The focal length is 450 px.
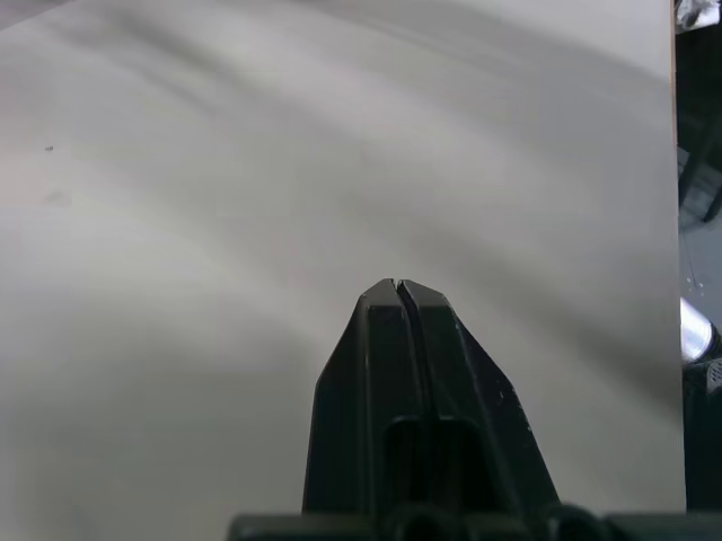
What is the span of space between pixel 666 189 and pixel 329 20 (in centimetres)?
23.4

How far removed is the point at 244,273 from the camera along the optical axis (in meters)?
0.16

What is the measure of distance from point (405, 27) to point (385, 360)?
295 millimetres

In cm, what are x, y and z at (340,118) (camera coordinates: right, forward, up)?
(-1.1, 22.8, 7.9)

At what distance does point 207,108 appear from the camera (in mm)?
212

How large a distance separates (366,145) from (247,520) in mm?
193

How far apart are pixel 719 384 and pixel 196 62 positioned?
32.4 cm

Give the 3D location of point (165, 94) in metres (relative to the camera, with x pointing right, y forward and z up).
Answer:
(-0.095, 0.214, 0.086)

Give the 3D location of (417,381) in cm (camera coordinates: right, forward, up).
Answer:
(0.8, 6.4, -1.6)

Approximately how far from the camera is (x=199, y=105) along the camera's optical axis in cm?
21.3

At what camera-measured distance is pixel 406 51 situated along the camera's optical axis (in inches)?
11.16

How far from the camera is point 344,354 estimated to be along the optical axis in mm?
73

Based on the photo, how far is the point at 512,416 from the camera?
0.204ft

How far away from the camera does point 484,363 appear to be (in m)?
0.07

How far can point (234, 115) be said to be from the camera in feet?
0.70

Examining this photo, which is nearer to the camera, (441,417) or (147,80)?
(441,417)

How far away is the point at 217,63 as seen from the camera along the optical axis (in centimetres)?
23.3
